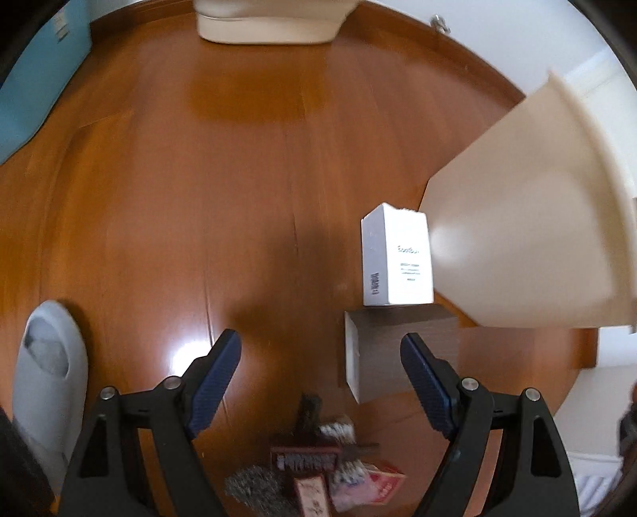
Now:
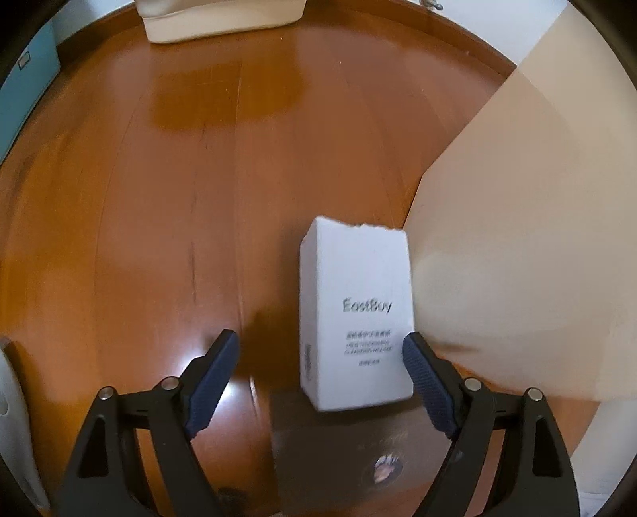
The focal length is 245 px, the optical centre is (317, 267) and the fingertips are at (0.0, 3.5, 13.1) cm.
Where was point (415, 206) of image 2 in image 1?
[425, 199]
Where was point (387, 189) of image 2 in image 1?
[407, 186]
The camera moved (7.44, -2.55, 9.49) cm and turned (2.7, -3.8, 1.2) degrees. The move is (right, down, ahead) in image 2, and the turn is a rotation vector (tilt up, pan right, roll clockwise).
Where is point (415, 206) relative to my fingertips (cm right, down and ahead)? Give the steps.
In image 1: (425, 199)
Lens distortion: too large to triangulate
Depth by eye: about 17.1 cm
Right of the camera: about 7.4 cm
Down from the camera: about -4.7 cm
From the fingertips = (right, down, depth) - fingertips = (7.4, -4.7, 17.1) - (0.0, 3.5, 13.1) = (7.4, -8.2, 4.0) cm
Between the fingers? no
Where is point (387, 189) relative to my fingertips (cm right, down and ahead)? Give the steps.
In image 1: (407, 186)
Lens distortion: too large to triangulate
Depth by eye: about 18.1 cm
Right of the camera: about 5.6 cm
Down from the camera: about -6.1 cm
From the fingertips = (right, down, depth) - fingertips = (5.6, -6.1, 18.1) - (0.0, 3.5, 13.1) = (5.6, -9.6, 5.0) cm
Between the fingers? no
